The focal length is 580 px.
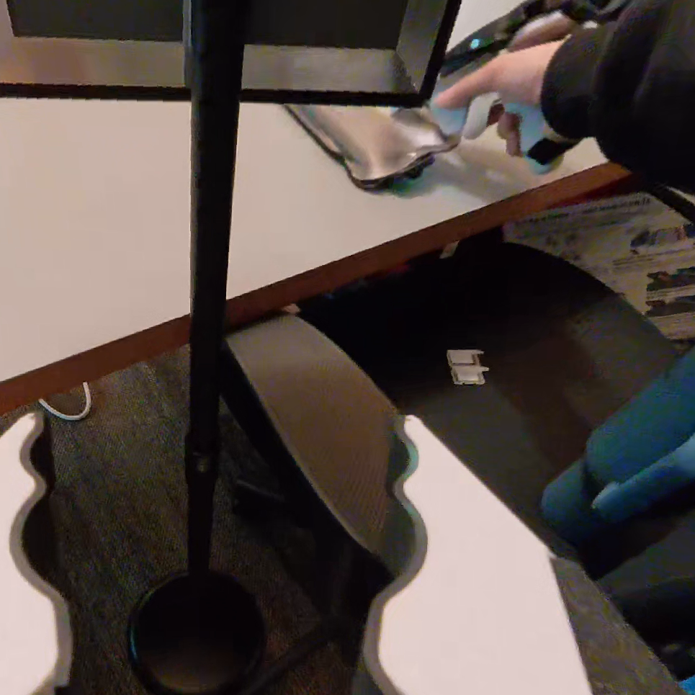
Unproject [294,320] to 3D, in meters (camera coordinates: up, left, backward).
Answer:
(0.018, 0.050, -0.505)

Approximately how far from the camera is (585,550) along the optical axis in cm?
57.9

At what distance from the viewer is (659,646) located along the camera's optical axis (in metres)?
0.32

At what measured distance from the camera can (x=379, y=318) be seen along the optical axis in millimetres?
772

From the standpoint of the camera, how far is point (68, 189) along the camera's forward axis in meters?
0.53

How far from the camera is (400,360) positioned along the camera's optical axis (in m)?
0.73

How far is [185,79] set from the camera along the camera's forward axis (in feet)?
1.10

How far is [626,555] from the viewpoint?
1.720 ft

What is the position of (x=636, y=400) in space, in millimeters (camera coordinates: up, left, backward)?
(-52, -223, -530)

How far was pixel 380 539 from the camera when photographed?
15.08 inches

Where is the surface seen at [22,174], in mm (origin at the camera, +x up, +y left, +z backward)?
(157, 303, -532)

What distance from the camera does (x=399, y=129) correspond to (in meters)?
0.66
